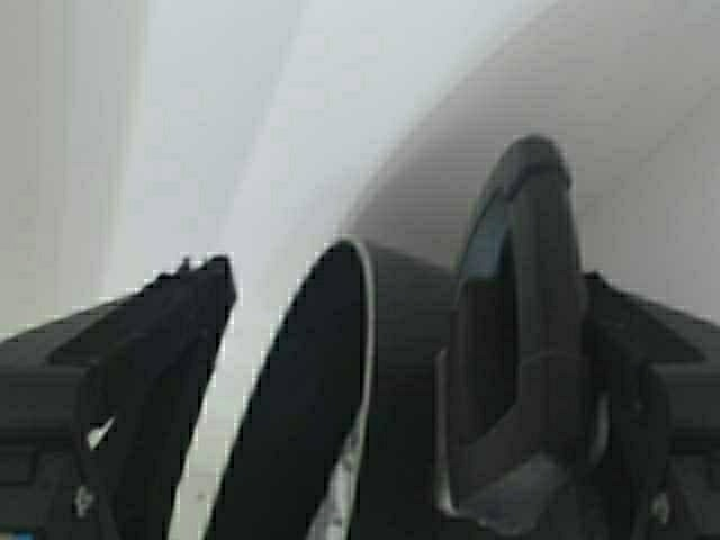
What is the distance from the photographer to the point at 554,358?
0.12 m

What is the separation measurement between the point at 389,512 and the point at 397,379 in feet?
0.11

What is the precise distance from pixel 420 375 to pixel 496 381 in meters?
0.04

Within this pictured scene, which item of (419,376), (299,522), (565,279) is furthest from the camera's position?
(299,522)

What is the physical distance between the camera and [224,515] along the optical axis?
0.33 metres

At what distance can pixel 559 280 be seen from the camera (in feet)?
0.42

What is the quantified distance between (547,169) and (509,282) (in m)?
0.04

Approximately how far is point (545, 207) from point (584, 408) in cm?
4.3

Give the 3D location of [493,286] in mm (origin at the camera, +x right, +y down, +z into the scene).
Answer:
(26, 8, 172)

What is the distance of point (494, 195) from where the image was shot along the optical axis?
0.531 feet

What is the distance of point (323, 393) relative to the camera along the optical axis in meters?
0.35

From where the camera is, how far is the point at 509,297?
0.17 meters

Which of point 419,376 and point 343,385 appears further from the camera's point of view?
point 343,385

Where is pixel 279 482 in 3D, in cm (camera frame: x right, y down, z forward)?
(-5.0, 10.9, 34.2)

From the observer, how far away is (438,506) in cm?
17.2

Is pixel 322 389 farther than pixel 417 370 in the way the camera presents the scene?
Yes

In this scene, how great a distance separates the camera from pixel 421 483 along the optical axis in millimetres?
176

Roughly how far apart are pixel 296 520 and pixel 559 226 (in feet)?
0.82

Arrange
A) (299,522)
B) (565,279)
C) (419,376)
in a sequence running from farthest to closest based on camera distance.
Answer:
(299,522) → (419,376) → (565,279)

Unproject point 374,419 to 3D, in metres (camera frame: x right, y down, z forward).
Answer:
(-0.003, 0.042, 0.181)

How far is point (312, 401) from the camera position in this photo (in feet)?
1.14

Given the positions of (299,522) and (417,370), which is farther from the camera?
(299,522)
